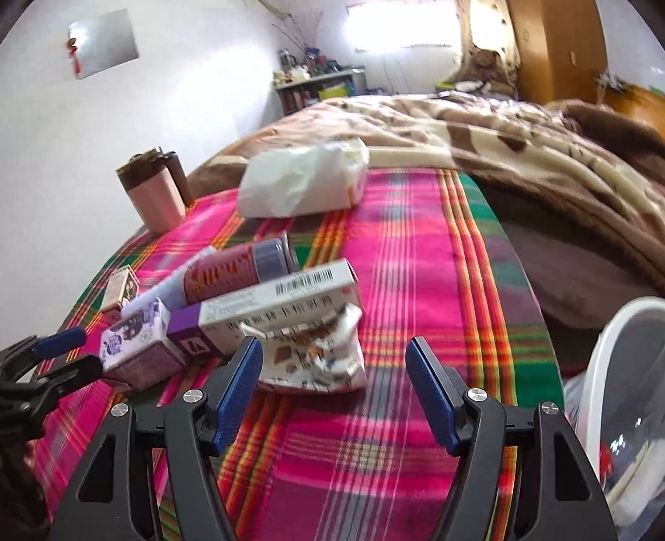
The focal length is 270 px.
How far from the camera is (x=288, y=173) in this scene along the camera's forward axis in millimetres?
281

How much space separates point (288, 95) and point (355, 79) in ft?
2.027

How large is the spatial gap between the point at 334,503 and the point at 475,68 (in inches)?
102.70

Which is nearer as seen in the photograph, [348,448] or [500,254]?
[348,448]

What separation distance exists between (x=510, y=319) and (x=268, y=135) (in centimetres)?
84.3

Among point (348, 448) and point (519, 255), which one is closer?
point (348, 448)

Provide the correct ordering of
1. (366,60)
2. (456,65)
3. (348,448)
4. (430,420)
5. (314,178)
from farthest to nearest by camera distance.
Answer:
(366,60), (456,65), (314,178), (348,448), (430,420)

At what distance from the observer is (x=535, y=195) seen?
300mm

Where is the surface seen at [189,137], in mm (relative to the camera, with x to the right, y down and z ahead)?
(-839, -784, 1285)

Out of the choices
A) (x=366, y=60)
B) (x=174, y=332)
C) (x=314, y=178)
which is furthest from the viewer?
(x=366, y=60)

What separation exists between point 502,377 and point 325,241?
0.619 feet

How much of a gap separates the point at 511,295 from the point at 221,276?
20.5 cm

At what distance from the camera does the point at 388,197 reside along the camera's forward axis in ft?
0.970

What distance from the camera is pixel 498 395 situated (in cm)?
11.7

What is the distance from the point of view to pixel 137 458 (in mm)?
48

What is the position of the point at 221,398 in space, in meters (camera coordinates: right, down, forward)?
(-0.035, 0.040, 0.072)

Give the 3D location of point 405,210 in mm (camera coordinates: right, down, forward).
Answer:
(75, -63, 269)

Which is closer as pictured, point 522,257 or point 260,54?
point 522,257

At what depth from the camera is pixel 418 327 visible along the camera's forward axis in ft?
0.538

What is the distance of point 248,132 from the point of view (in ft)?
5.773

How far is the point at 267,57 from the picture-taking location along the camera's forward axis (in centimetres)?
176.1

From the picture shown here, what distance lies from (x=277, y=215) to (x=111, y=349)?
211 millimetres

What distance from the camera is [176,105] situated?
44.62 inches
